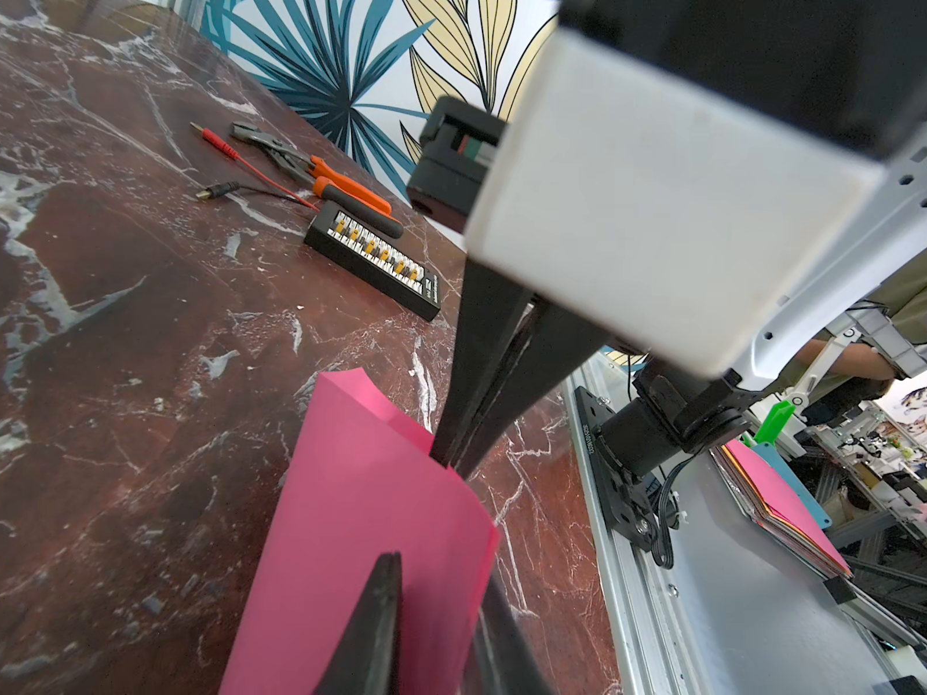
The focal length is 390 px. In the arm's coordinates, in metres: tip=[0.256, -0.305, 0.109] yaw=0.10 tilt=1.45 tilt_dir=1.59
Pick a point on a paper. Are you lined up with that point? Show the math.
Paper: pixel (353, 511)
Going straight down, the gripper lands at: (428, 565)
Offset right in the picture ≈ -0.013 m
Offset up in the picture ≈ 0.019 m
Picture right, in the arm's axes = (cos(yaw), sin(yaw)) = (cos(0.10), sin(0.10)) = (0.995, 0.100)
Picture up, in the arm's axes = (-sin(yaw), cos(yaw)) = (-0.100, 0.995)
Move = offset right × picture right + offset up × picture up = -0.013 × (0.995, 0.100) + 0.019 × (-0.100, 0.995) = (-0.015, 0.018) m
New position = tip + move = (0.256, -0.305) + (-0.015, 0.018) = (0.241, -0.287) m
Distance to move = √((-0.015)² + 0.018²) = 0.023 m
Lined up (within 0.02 m)? 0.023 ≥ 0.02, so no
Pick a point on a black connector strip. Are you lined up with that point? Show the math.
Black connector strip: pixel (377, 259)
Going straight down, the gripper lands at: (428, 565)
Offset right in the picture ≈ -0.007 m
Offset up in the picture ≈ 0.310 m
Picture right, in the arm's axes = (cos(yaw), sin(yaw)) = (cos(0.10), sin(0.10)) = (0.995, 0.100)
Picture up, in the arm's axes = (-sin(yaw), cos(yaw)) = (-0.100, 0.995)
Move = offset right × picture right + offset up × picture up = -0.007 × (0.995, 0.100) + 0.310 × (-0.100, 0.995) = (-0.038, 0.308) m
New position = tip + move = (0.256, -0.305) + (-0.038, 0.308) = (0.218, 0.003) m
Distance to move = √((-0.038)² + 0.308²) = 0.310 m
Lined up (within 0.02 m)? 0.310 ≥ 0.02, so no
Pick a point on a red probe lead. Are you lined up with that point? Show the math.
Red probe lead: pixel (215, 141)
Going straight down, the gripper lands at: (428, 565)
Offset right in the picture ≈ -0.184 m
Offset up in the picture ≈ 0.358 m
Picture right, in the arm's axes = (cos(yaw), sin(yaw)) = (cos(0.10), sin(0.10)) = (0.995, 0.100)
Picture up, in the arm's axes = (-sin(yaw), cos(yaw)) = (-0.100, 0.995)
Move = offset right × picture right + offset up × picture up = -0.184 × (0.995, 0.100) + 0.358 × (-0.100, 0.995) = (-0.219, 0.338) m
New position = tip + move = (0.256, -0.305) + (-0.219, 0.338) = (0.037, 0.033) m
Distance to move = √((-0.219)² + 0.338²) = 0.403 m
Lined up (within 0.02 m)? 0.403 ≥ 0.02, so no
